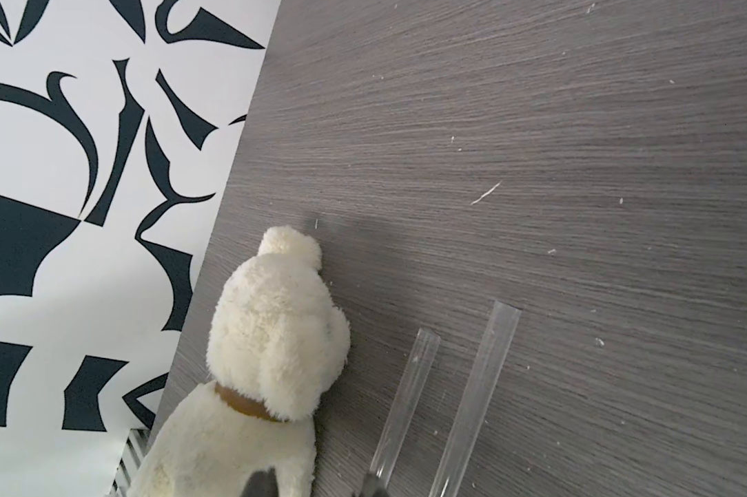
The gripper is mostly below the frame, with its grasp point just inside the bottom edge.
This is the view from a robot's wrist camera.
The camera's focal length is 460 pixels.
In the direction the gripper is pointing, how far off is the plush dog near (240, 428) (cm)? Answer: 16.6 centimeters
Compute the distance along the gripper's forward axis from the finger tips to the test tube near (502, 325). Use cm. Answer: 16.3 centimeters
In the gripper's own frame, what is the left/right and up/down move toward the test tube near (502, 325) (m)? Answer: 0.102 meters right / 0.084 meters down
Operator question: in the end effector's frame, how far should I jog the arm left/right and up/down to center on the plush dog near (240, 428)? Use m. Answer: 0.063 meters left / 0.169 meters down
